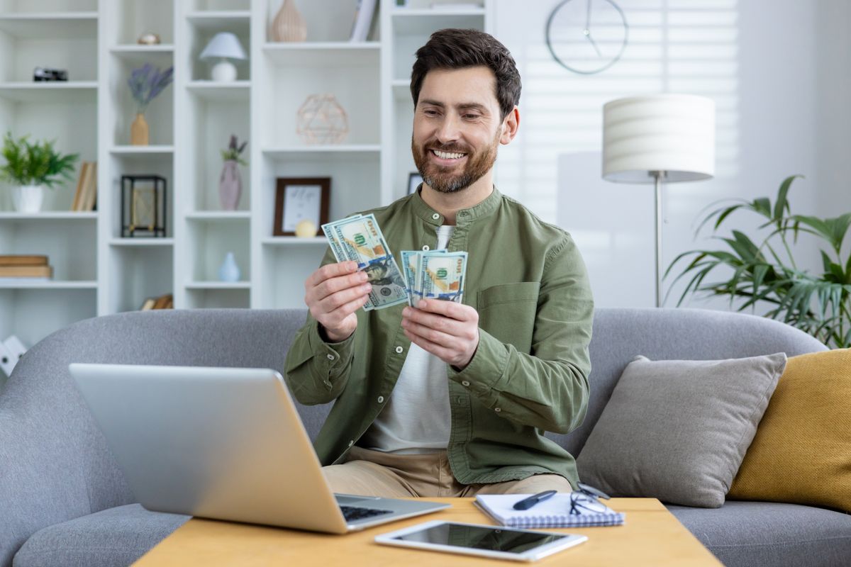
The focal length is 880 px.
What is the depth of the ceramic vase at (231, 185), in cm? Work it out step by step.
Edge pixels: (230, 159), (230, 211)
Real span ≈ 24.4 cm
Span in pixels = 211 − 159 = 52 px
Depth = focal length × real span / span in pixels = 880 × 24.4 / 52 = 412.9 cm
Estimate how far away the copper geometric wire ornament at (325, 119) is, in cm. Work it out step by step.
Edge pixels: (295, 118), (348, 118)
Real span ≈ 25.6 cm
Span in pixels = 348 − 295 = 53 px
Depth = focal length × real span / span in pixels = 880 × 25.6 / 53 = 425.1 cm
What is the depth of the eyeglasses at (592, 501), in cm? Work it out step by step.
Edge pixels: (570, 497), (610, 497)
Real span ≈ 4.9 cm
Span in pixels = 610 − 570 = 40 px
Depth = focal length × real span / span in pixels = 880 × 4.9 / 40 = 107.8 cm
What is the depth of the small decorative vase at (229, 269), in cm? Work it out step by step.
Edge pixels: (229, 252), (229, 282)
Real span ≈ 14.3 cm
Span in pixels = 282 − 252 = 30 px
Depth = focal length × real span / span in pixels = 880 × 14.3 / 30 = 419.5 cm
